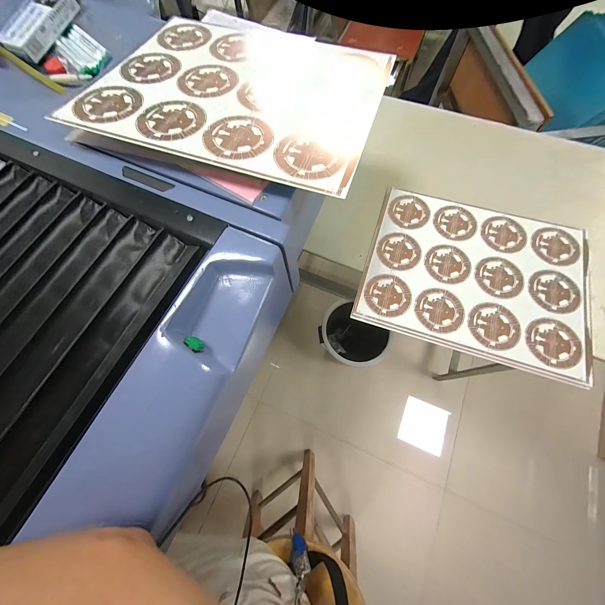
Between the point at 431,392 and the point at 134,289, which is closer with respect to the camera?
the point at 134,289

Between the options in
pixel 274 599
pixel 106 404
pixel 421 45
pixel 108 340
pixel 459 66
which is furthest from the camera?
pixel 421 45

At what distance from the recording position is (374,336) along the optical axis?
3.813 feet

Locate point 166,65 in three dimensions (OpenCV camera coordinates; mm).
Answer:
(-216, -378, 413)

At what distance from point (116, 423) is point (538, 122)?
118.7 centimetres

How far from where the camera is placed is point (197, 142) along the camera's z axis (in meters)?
0.336

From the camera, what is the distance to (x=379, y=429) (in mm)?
1110

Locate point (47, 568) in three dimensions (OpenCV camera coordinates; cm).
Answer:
(-18.0, 18.8, 18.2)

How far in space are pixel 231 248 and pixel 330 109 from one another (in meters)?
0.255

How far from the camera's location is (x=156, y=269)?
0.321 m

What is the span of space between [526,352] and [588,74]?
1256mm

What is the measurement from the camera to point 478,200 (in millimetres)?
617

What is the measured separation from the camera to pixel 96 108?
0.359 metres

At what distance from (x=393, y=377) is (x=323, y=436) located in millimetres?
398

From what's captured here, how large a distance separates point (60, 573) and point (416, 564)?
3.947 feet

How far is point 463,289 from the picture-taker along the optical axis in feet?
1.668

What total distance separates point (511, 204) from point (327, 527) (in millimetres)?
1103

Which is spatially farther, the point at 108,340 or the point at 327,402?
the point at 327,402

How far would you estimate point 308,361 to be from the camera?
46.67 inches

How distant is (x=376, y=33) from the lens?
137.8 centimetres

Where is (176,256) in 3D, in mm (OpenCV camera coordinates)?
(-164, -59, 337)

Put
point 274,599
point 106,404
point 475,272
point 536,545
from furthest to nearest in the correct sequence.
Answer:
point 536,545
point 475,272
point 274,599
point 106,404
